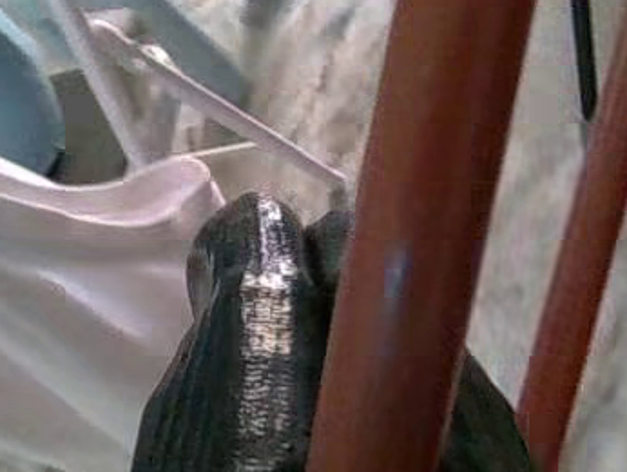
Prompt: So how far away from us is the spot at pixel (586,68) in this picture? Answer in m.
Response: ~0.783m

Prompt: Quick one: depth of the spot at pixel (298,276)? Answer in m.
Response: ~0.071m

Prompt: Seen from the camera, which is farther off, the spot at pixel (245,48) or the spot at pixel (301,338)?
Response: the spot at pixel (245,48)

